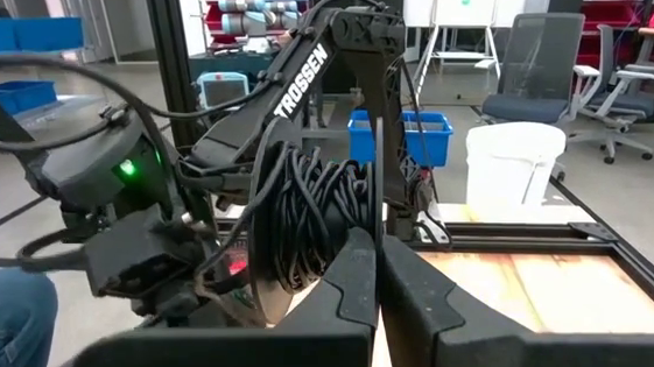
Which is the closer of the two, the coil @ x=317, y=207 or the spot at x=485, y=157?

coil @ x=317, y=207

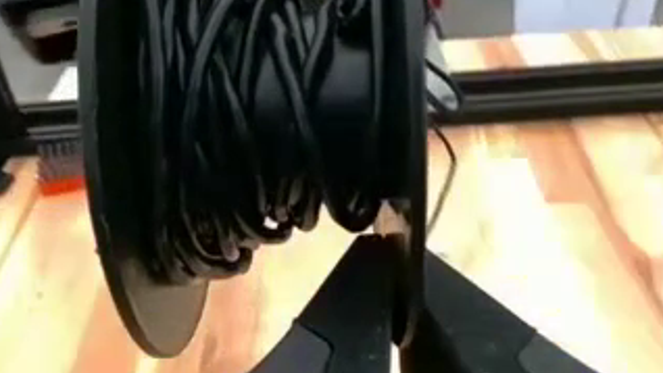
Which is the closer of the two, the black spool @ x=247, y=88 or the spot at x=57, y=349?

black spool @ x=247, y=88

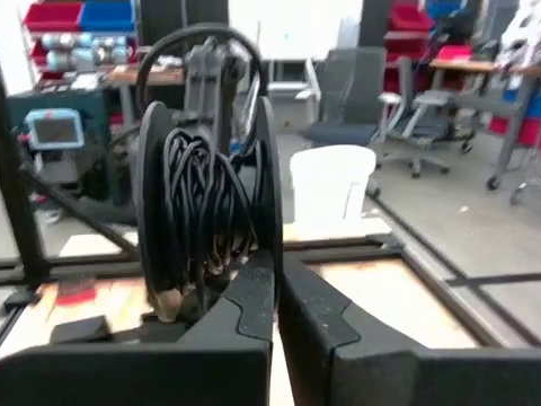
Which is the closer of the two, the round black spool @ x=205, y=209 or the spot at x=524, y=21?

round black spool @ x=205, y=209

